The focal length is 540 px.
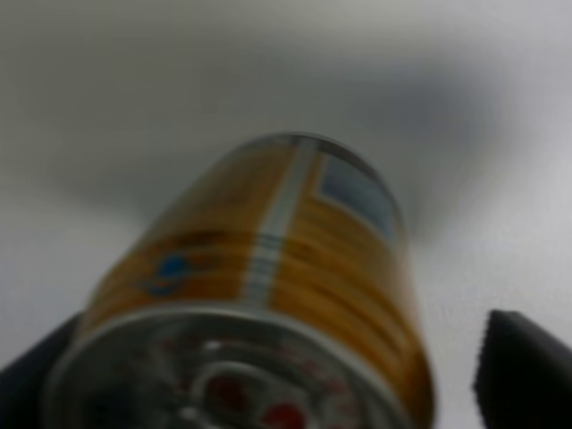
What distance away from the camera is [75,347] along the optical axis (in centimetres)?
9.8

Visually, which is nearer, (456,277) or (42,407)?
(42,407)

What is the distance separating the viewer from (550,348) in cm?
10.0

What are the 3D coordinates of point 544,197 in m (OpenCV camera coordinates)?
(0.070, -0.006, 0.146)

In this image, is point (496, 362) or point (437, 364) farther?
point (437, 364)

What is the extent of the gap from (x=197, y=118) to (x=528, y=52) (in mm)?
88

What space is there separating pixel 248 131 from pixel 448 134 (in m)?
0.054

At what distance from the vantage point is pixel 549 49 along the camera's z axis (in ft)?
0.440

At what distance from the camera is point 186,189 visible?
16.0 centimetres

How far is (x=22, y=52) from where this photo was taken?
0.153 meters

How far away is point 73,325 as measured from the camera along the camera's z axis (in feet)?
0.350

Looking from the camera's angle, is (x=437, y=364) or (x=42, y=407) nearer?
(x=42, y=407)

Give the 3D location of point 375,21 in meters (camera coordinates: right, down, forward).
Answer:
(0.023, -0.050, 0.137)

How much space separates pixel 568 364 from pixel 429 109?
0.073 m

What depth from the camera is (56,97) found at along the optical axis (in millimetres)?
156

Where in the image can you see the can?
[269,286]

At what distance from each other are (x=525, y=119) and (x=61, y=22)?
0.126 m

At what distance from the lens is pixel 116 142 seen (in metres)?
0.158
